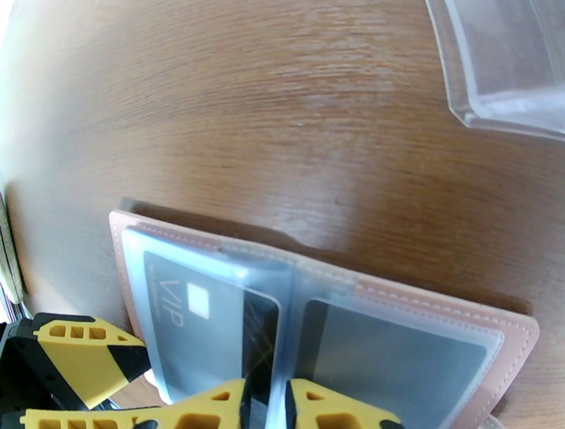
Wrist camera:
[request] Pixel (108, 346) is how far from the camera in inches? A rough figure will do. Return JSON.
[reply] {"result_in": 5}
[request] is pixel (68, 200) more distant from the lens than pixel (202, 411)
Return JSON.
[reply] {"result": true}
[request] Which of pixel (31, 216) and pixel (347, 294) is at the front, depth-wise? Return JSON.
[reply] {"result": "pixel (347, 294)"}
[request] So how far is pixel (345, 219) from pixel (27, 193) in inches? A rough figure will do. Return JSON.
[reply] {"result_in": 10}
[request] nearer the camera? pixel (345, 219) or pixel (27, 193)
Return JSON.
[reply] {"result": "pixel (345, 219)"}
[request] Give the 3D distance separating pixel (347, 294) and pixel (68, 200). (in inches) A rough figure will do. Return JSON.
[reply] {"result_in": 6}
